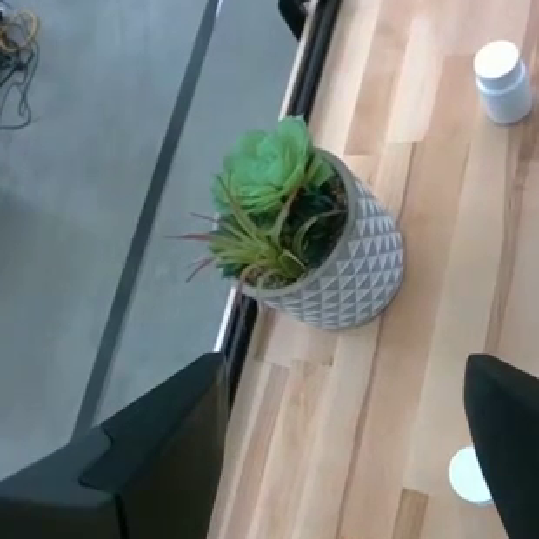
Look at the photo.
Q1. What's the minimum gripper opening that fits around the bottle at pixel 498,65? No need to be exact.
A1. I'd say 4 cm.

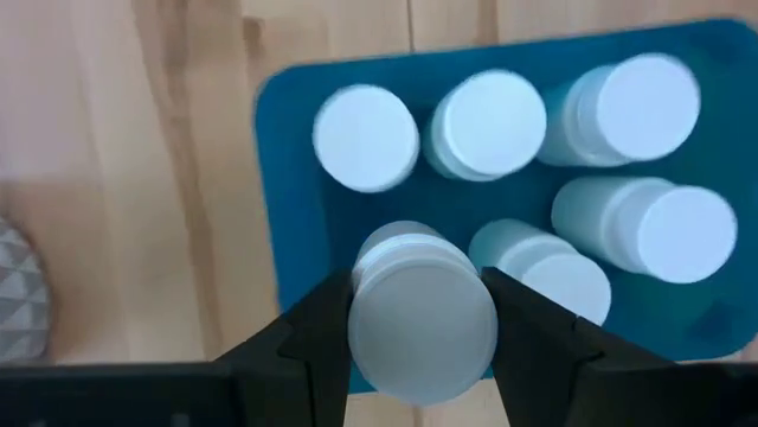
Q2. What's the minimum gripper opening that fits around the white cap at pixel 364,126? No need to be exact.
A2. I'd say 4 cm.

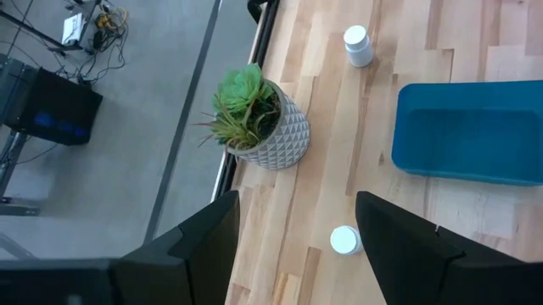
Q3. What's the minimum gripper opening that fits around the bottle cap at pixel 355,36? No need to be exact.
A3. I'd say 4 cm.

